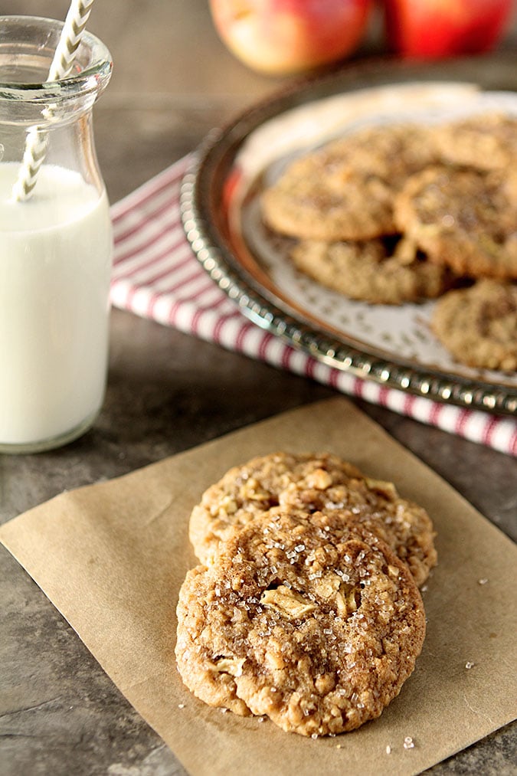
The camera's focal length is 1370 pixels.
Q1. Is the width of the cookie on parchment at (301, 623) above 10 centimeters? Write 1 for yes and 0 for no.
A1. 0

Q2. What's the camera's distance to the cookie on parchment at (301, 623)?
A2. 40.3 centimeters.

